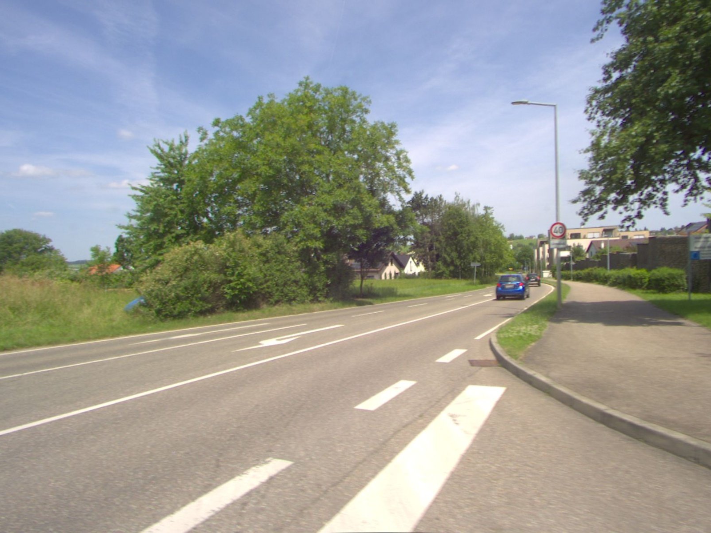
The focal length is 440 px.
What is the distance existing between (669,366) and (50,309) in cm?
1511

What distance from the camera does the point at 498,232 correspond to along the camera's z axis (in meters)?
74.5

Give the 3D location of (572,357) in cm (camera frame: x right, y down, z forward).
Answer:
(353, 142, 686)

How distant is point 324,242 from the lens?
23.8 m

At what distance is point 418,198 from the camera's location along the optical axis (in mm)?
66994

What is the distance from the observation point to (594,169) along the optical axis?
448 inches

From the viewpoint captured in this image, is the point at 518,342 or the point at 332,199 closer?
the point at 518,342

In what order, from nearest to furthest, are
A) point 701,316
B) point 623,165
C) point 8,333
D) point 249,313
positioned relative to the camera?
point 623,165 → point 701,316 → point 8,333 → point 249,313

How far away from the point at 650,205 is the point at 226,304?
14.4 m

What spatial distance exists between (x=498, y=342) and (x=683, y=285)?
1863 cm

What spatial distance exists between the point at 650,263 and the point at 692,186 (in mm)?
20178

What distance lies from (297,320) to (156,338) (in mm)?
5242

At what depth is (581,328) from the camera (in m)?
10.6

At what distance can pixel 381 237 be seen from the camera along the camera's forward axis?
26264mm

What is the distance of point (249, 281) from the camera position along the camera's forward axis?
17.6m

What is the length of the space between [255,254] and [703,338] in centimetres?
1549

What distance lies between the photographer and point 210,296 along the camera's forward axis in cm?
1595

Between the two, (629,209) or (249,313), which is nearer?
(629,209)

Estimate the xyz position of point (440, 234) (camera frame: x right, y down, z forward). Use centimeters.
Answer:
(1466, -527, 7435)

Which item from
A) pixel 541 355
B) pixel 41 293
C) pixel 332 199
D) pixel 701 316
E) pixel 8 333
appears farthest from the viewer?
pixel 332 199

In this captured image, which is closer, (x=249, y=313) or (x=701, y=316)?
(x=701, y=316)

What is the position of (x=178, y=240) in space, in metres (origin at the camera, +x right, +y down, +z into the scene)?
(-9.75, -1.39, 24.88)

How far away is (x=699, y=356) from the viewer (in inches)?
248
